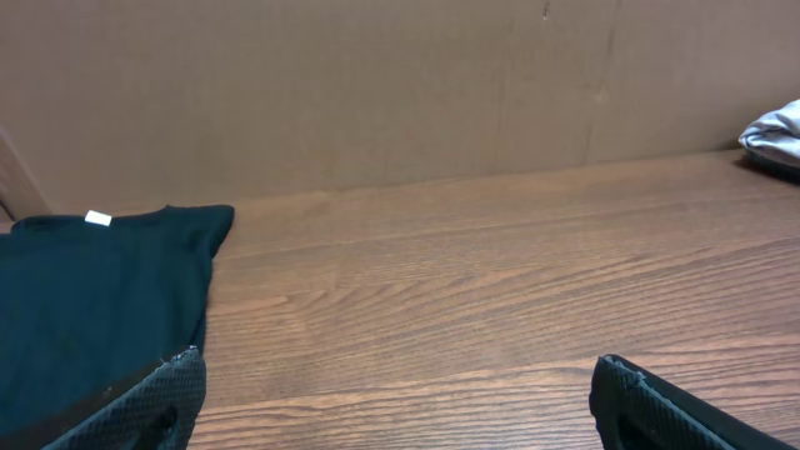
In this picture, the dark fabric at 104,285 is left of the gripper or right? left
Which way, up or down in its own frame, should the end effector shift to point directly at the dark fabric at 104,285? down
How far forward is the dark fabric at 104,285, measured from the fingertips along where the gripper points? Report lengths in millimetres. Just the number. 237
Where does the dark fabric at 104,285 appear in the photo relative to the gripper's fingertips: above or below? above
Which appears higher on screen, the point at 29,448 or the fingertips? the fingertips
